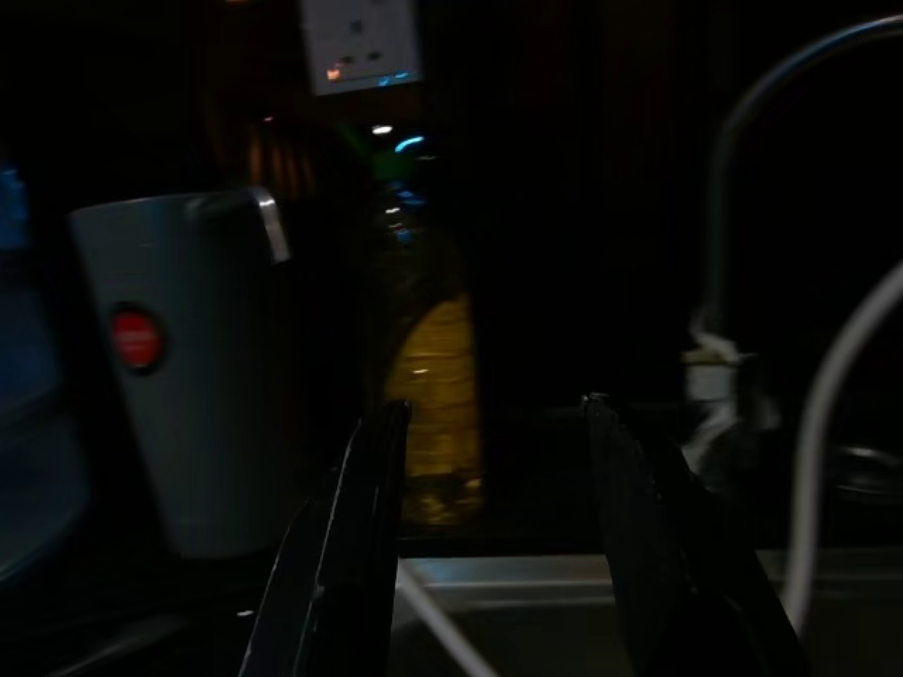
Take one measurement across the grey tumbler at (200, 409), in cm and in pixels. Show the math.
Physical size ≈ 23.6 cm
Endpoints: (170, 196), (222, 557)
Size in pixels = √((222 − 170)² + (557 − 196)²) = 365 px
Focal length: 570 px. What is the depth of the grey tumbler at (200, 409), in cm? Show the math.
Distance from the camera = focal length × physical size ÷ size in pixels = 570 × 23.6 ÷ 365 = 36.9 cm
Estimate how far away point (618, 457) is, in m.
0.09
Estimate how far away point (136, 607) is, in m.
0.34
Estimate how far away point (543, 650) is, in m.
0.36
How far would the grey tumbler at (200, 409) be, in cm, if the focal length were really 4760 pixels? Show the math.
Distance from the camera = focal length × physical size ÷ size in pixels = 4760 × 23.6 ÷ 365 = 307.8 cm
